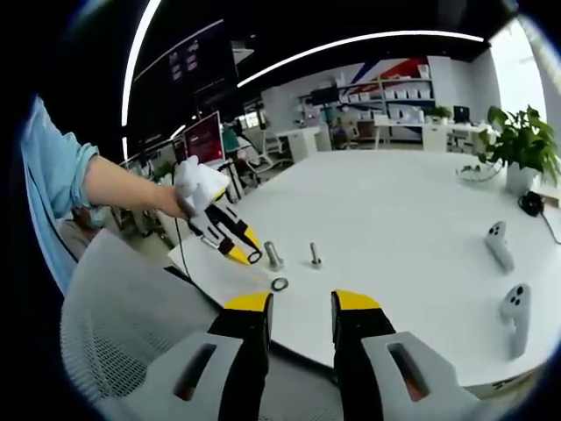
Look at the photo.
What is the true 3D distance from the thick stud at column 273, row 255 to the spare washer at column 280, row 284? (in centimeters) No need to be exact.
6 centimeters
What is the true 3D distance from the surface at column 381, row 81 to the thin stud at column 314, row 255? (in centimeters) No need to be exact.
644 centimeters
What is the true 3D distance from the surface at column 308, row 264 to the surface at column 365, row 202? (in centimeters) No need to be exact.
29 centimeters
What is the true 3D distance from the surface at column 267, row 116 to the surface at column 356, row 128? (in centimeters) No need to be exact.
316 centimeters
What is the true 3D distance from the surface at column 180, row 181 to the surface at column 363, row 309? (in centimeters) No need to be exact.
26 centimeters
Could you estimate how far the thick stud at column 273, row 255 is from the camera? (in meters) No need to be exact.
0.37 meters
